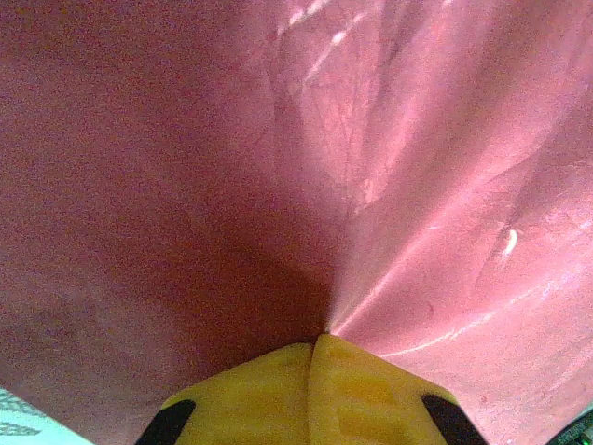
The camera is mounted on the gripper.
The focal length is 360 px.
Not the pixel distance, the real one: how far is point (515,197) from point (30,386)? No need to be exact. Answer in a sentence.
That's roughly 12cm.
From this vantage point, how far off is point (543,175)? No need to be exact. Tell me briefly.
Approximately 10cm.
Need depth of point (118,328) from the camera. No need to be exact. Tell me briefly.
Estimated at 6cm.
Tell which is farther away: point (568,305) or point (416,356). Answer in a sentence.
Point (568,305) sits farther back.
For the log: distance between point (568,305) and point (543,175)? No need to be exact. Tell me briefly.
About 10cm apart.
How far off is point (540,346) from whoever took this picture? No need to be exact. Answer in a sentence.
The depth is 18cm.
